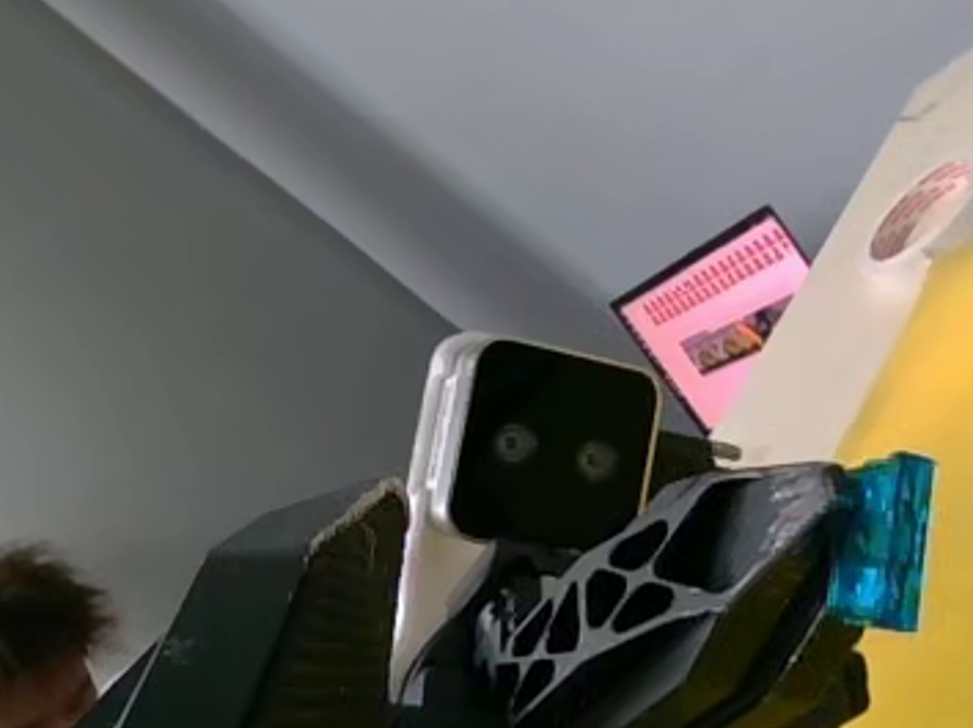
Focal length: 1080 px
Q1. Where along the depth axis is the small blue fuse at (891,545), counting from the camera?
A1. 11.1 cm

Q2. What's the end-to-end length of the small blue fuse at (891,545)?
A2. 1.8 cm

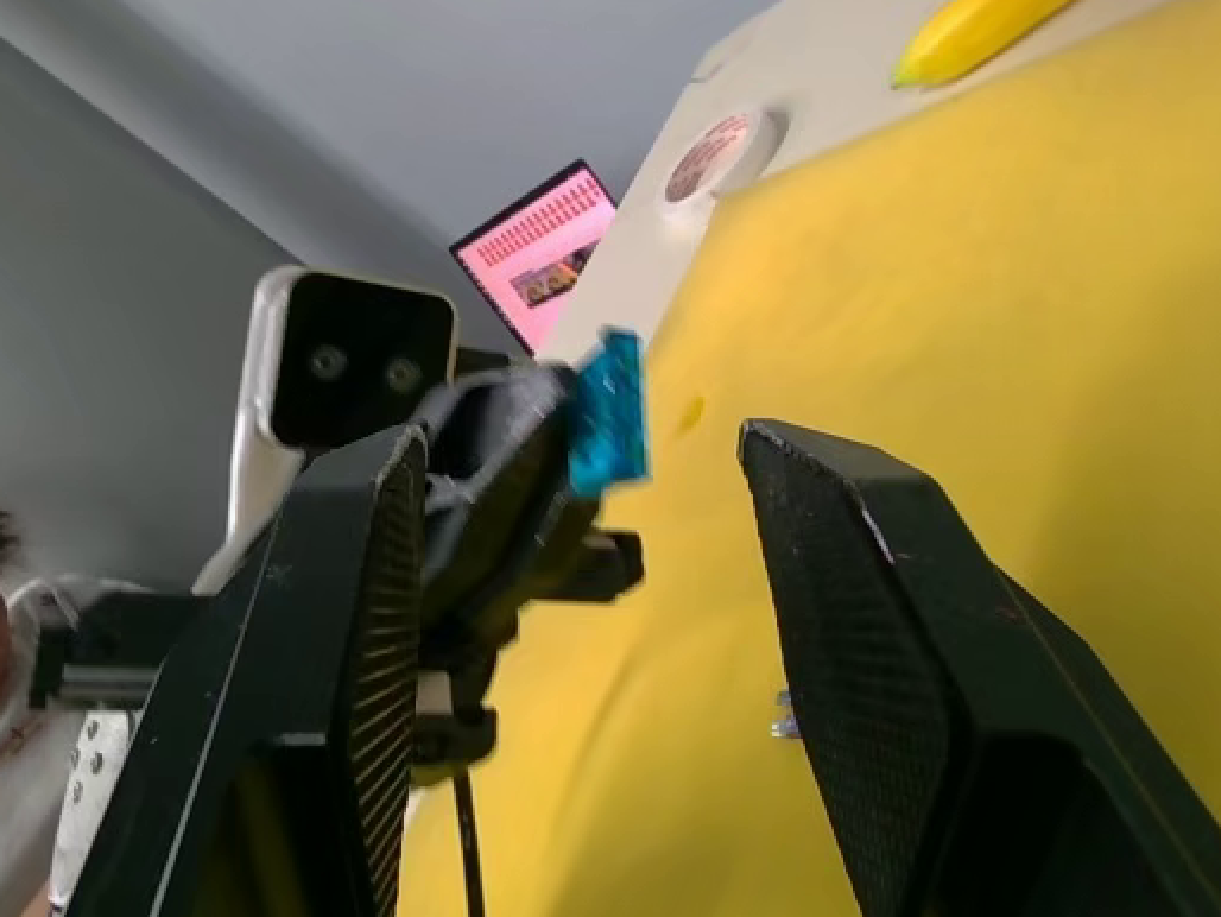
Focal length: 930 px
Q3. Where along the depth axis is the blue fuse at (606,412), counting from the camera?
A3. 12.0 cm

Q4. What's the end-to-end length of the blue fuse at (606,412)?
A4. 2.1 cm

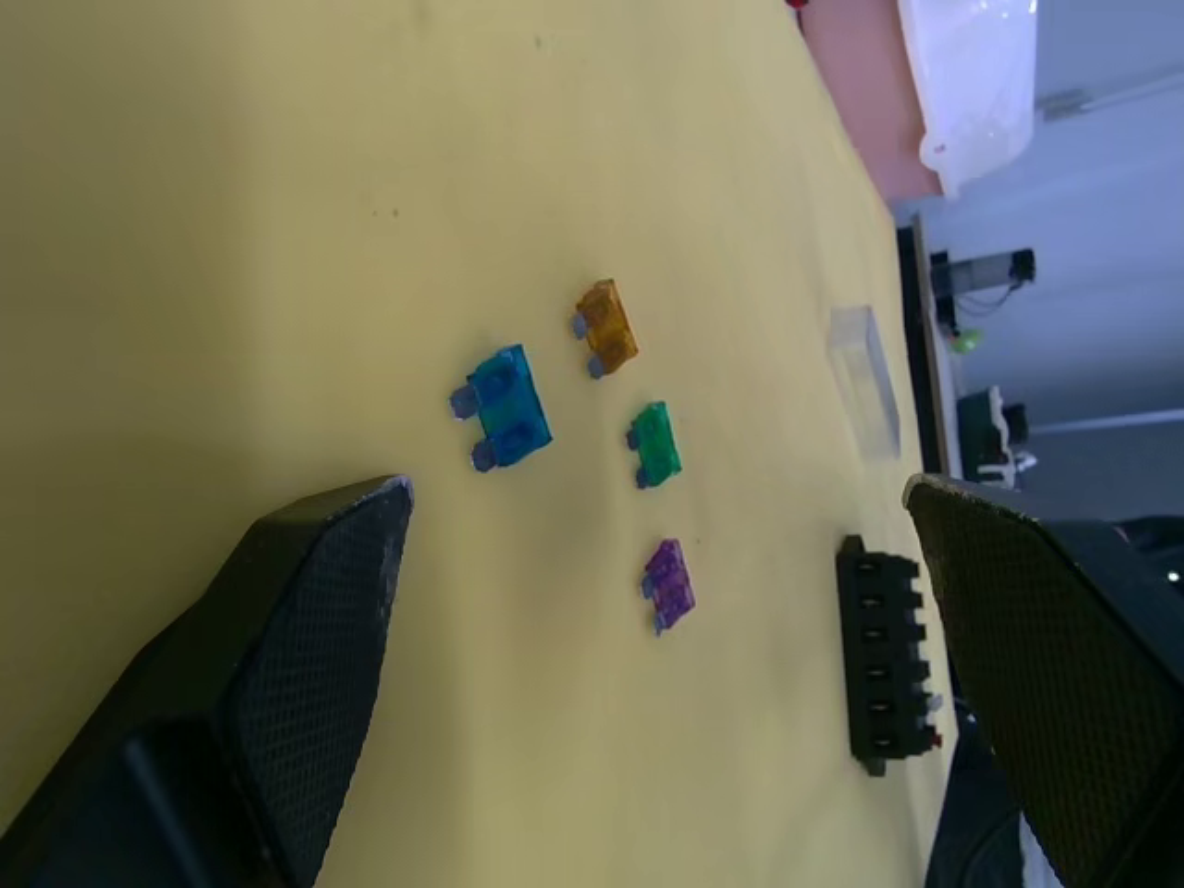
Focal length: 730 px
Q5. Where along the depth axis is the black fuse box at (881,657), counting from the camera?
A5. 31.4 cm

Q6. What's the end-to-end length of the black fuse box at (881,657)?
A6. 8.8 cm

